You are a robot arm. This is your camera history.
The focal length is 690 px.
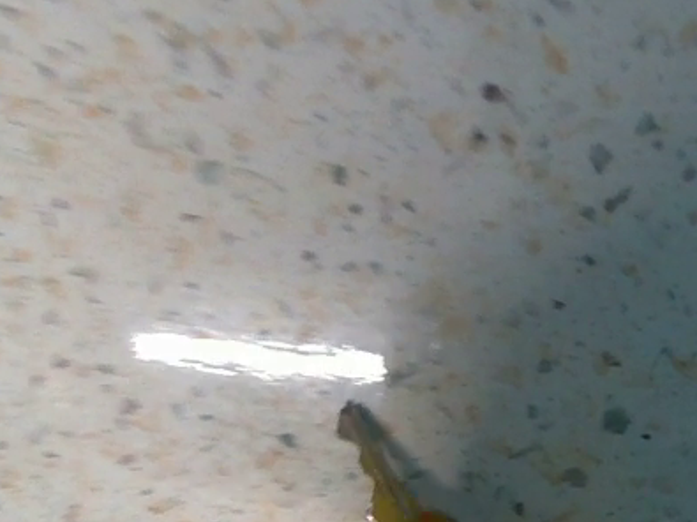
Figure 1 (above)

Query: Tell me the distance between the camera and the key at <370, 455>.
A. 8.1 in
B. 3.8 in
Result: B. 3.8 in
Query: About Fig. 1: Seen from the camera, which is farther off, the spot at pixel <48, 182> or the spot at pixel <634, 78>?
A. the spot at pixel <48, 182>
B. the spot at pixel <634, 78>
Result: A. the spot at pixel <48, 182>
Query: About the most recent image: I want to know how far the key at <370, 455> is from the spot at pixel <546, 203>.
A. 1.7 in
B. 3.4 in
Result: A. 1.7 in
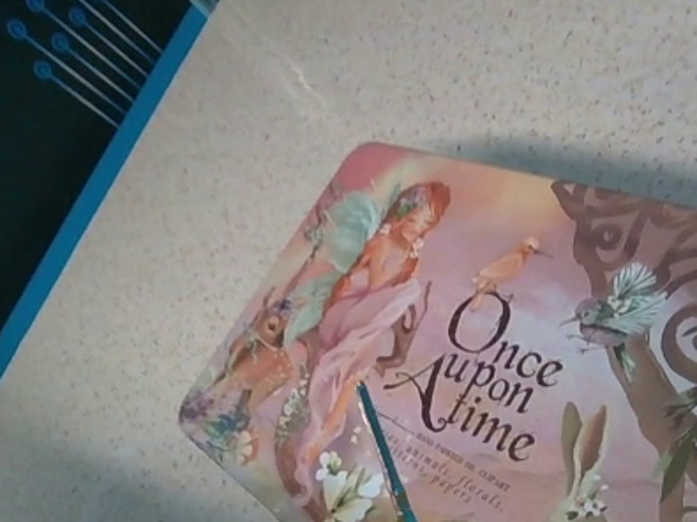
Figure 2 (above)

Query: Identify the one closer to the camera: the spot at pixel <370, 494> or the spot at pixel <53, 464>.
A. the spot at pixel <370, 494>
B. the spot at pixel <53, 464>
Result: A. the spot at pixel <370, 494>
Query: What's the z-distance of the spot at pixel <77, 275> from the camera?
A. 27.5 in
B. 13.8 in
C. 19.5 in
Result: A. 27.5 in
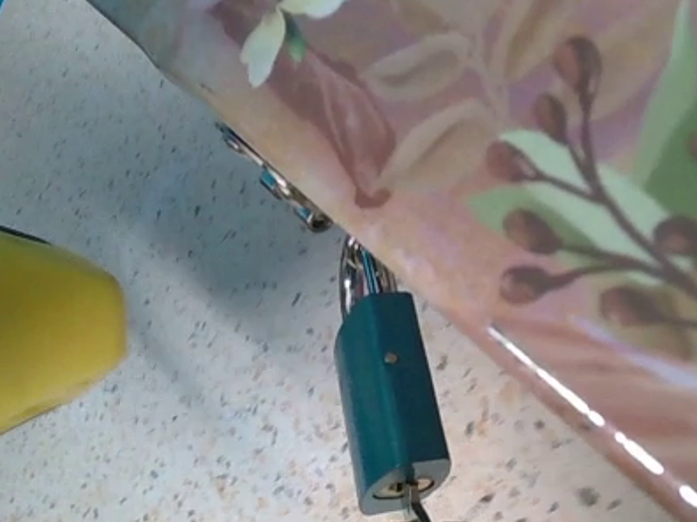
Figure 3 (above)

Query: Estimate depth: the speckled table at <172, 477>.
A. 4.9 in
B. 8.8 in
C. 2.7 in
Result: B. 8.8 in
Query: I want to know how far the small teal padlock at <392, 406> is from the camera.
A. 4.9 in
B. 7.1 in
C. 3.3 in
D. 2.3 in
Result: C. 3.3 in
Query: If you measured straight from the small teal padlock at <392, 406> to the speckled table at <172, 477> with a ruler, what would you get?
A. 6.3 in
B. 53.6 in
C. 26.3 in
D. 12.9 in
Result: A. 6.3 in
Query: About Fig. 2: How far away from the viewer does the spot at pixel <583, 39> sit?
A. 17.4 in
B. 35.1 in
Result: A. 17.4 in
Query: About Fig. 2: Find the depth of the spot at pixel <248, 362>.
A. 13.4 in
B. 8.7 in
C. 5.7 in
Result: A. 13.4 in
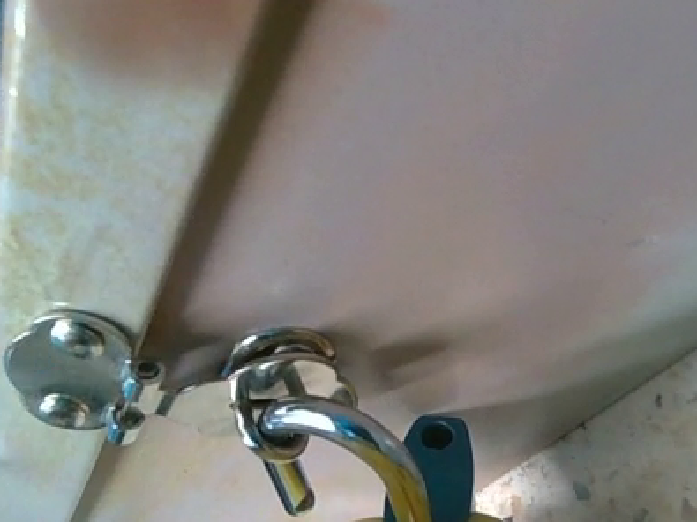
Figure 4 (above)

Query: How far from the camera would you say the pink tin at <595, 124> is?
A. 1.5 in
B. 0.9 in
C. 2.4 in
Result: C. 2.4 in
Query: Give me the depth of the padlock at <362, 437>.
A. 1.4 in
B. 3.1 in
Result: B. 3.1 in
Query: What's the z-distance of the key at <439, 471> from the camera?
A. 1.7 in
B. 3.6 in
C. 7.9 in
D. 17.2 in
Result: B. 3.6 in
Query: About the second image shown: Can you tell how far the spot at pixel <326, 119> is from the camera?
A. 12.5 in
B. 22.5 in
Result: B. 22.5 in
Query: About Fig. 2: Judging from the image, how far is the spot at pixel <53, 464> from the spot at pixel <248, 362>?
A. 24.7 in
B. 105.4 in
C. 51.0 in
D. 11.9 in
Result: D. 11.9 in
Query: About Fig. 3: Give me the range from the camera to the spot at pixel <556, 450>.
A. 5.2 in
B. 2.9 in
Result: A. 5.2 in
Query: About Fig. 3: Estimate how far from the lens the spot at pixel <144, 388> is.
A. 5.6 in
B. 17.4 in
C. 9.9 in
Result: C. 9.9 in
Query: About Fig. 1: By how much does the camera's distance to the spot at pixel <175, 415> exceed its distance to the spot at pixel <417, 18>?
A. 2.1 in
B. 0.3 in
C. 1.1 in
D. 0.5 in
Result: C. 1.1 in
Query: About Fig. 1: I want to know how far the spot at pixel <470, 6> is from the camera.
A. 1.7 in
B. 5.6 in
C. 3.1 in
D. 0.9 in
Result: C. 3.1 in
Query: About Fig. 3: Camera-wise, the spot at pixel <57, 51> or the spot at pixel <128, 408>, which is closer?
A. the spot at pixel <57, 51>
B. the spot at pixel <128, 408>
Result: B. the spot at pixel <128, 408>
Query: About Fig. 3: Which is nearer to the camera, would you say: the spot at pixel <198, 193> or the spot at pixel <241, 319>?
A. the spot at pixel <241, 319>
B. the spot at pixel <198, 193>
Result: A. the spot at pixel <241, 319>
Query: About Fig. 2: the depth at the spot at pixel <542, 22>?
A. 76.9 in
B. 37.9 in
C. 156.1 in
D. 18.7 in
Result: D. 18.7 in
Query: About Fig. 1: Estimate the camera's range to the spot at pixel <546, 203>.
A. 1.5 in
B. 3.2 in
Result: B. 3.2 in
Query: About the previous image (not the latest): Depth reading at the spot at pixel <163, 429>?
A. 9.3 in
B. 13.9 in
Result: A. 9.3 in
